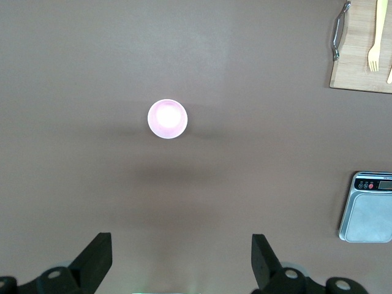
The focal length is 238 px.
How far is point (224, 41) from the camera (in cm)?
49.8
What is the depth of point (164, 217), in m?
0.60
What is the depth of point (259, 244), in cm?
13.5
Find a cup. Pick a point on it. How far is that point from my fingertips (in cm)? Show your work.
Where the fingertips would meet: pixel (183, 239), depth ~ 16.4 cm
Cup: pixel (167, 118), depth ~ 48.4 cm
Ahead = object depth - fingertip depth = 48.4 - 16.4 = 32.0 cm
Right of the fingertips ~ -5.2 cm
Down from the fingertips ~ -12.6 cm
Straight-line distance = sqrt(ahead**2 + right**2 + down**2) = sqrt(32.0**2 + (-5.2)**2 + (-12.6)**2) = 34.8 cm
